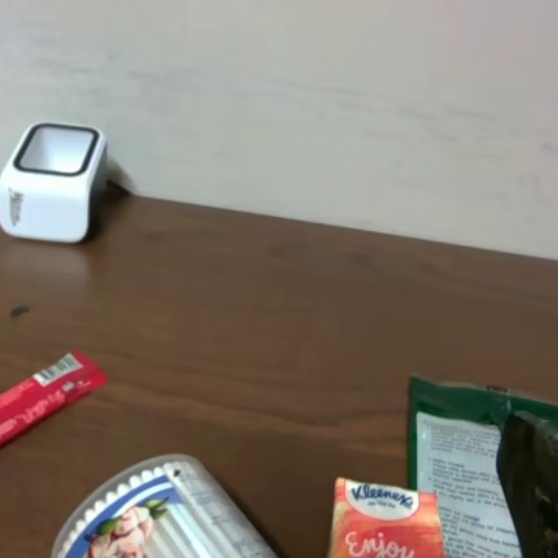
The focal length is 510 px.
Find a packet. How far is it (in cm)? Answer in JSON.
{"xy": [386, 520], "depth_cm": 23.7}
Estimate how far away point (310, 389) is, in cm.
36.3
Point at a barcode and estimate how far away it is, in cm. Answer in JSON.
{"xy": [65, 365], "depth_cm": 33.9}
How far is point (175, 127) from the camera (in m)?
0.586
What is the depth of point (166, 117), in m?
0.582
